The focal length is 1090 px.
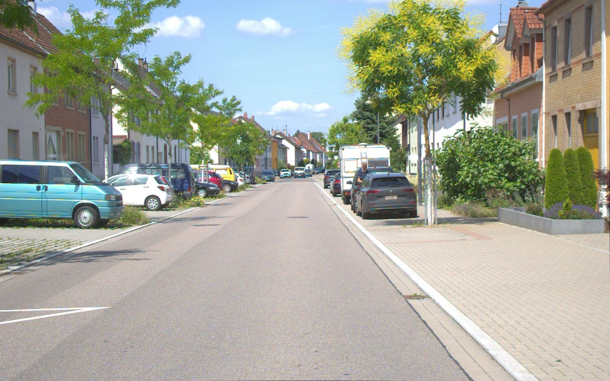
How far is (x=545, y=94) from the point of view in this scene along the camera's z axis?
3932cm

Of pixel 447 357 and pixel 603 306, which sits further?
pixel 603 306

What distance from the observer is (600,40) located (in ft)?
104

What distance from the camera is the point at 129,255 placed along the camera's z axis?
2110 cm

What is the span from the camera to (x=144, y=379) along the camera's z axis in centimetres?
819

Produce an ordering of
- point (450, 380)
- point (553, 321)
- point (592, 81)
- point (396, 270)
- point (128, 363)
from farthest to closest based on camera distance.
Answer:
point (592, 81), point (396, 270), point (553, 321), point (128, 363), point (450, 380)

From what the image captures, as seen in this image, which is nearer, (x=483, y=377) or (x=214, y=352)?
(x=483, y=377)

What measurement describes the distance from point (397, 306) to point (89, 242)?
1406 centimetres

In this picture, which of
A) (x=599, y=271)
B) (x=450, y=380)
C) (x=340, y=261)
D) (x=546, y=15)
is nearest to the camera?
(x=450, y=380)

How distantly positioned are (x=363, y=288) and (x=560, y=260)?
181 inches

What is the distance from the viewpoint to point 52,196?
30123 mm

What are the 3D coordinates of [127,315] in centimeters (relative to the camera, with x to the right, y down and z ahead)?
(-193, 140, 1194)

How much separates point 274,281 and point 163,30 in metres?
18.2

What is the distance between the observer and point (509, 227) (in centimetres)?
2642

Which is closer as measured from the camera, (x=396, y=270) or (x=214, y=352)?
(x=214, y=352)

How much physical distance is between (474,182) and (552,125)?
3396 millimetres

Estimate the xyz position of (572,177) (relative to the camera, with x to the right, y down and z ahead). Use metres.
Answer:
(6.91, -0.22, 27.85)

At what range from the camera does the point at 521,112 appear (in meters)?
44.6

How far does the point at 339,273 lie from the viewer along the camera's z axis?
16475 mm

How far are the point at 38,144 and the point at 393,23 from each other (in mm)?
25977

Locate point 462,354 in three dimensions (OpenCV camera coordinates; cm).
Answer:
(136, 142, 925)

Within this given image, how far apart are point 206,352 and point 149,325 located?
5.98ft

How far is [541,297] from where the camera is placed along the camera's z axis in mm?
12827
